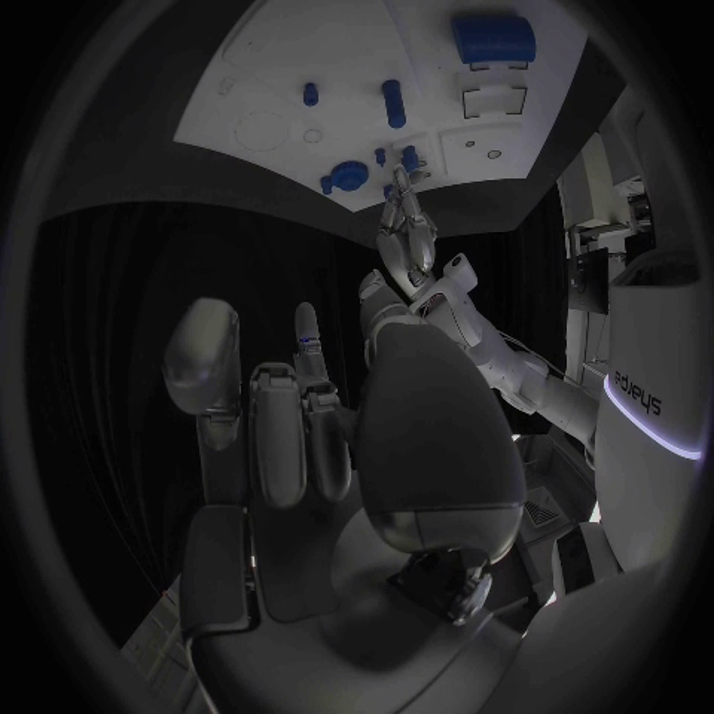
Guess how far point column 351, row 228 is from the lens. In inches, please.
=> It's 22.8 in away.
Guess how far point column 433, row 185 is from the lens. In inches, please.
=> It's 12.7 in away.
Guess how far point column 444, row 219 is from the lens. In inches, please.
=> It's 20.6 in away.
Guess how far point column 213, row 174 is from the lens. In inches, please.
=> It's 8.0 in away.
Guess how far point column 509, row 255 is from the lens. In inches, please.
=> It's 43.1 in away.
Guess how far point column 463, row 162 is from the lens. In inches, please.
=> It's 9.3 in away.
